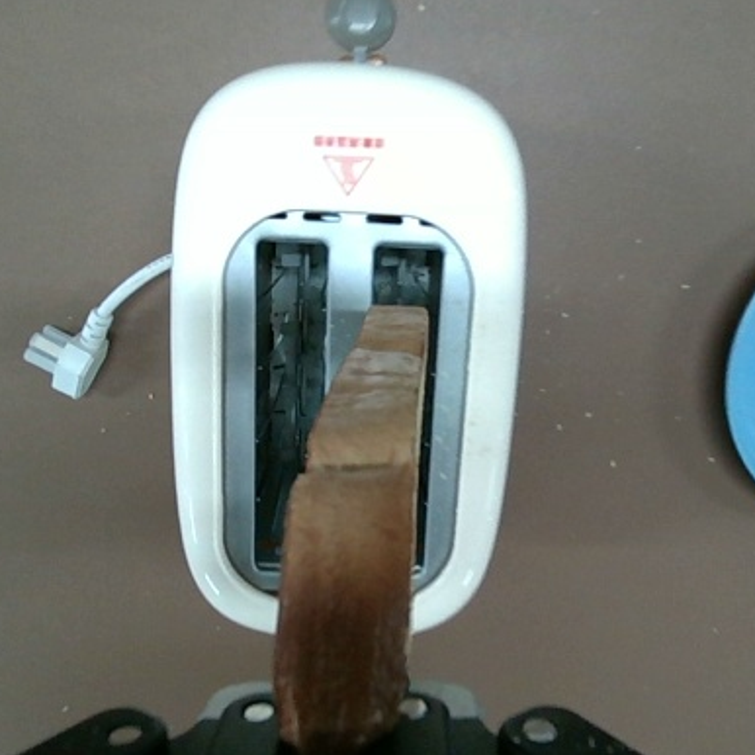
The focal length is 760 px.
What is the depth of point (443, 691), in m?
0.13
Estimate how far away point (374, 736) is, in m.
0.11
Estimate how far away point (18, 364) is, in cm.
42.6
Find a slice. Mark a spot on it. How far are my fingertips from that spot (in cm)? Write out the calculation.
Where the fingertips would meet: pixel (352, 650), depth ~ 16.4 cm
Slice: pixel (356, 534), depth ~ 12.1 cm
Ahead = object depth - fingertip depth = 12.1 - 16.4 = -4.3 cm
Right of the fingertips ~ 0.4 cm
Down from the fingertips ~ -3.5 cm
Straight-line distance = sqrt(ahead**2 + right**2 + down**2) = sqrt((-4.3)**2 + 0.4**2 + (-3.5)**2) = 5.6 cm
